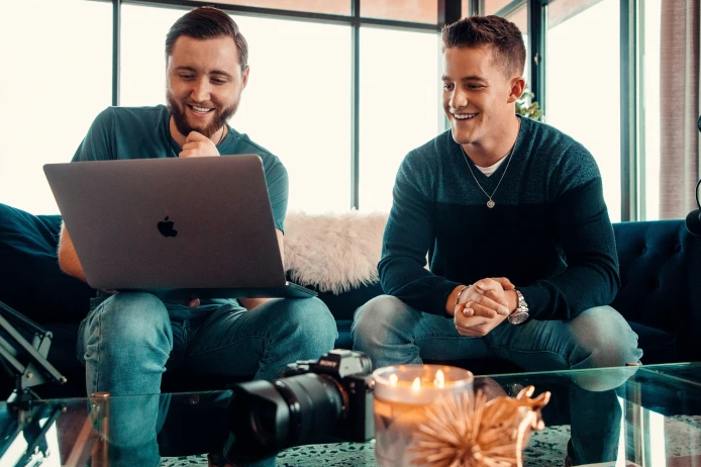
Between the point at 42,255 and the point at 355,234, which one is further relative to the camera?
the point at 355,234

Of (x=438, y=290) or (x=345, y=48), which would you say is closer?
(x=438, y=290)

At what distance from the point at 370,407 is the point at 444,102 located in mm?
1054

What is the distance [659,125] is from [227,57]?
7.66 ft

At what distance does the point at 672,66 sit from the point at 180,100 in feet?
8.15

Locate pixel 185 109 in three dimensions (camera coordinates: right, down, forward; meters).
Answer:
(-0.39, -0.29, 1.45)

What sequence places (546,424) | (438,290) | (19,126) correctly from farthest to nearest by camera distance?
(19,126), (438,290), (546,424)

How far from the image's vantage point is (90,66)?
14.0 ft

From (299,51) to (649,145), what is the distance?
263 centimetres

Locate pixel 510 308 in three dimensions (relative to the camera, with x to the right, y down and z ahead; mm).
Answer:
(326, 153, 1255)

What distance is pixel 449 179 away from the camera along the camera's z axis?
1.55 m

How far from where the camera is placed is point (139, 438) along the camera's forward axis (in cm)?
82

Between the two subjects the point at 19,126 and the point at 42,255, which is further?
the point at 19,126

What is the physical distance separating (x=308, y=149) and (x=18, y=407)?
396 cm

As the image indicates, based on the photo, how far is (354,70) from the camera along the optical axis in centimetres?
480

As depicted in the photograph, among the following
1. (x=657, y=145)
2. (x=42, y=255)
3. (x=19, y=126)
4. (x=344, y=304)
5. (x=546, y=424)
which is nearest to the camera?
(x=546, y=424)

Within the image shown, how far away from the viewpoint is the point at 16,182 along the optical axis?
4143 millimetres

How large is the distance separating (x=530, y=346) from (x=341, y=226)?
0.92 m

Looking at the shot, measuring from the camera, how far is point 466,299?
1.24 metres

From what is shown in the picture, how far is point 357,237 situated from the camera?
2109 mm

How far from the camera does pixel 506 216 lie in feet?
4.86

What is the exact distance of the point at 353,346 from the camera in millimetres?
1564

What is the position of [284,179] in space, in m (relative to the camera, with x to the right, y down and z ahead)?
(-0.16, -0.13, 1.52)
